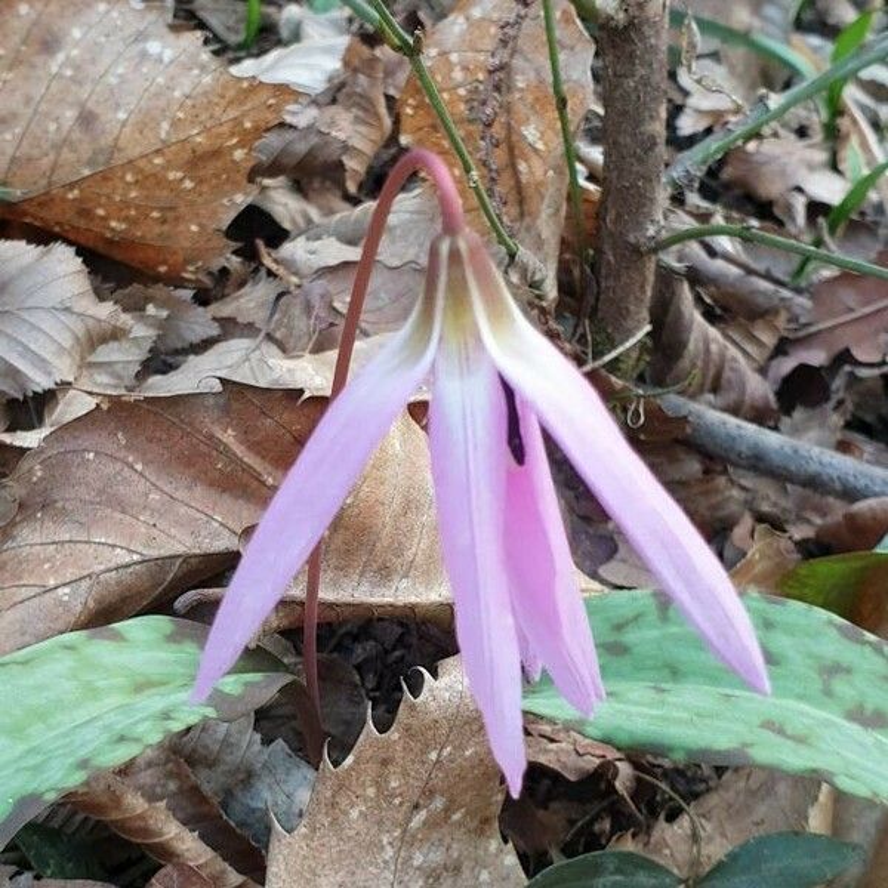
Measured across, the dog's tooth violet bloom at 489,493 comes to 0.05 m.
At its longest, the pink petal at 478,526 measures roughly 0.04 m.
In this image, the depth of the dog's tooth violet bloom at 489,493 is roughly 0.16 m.
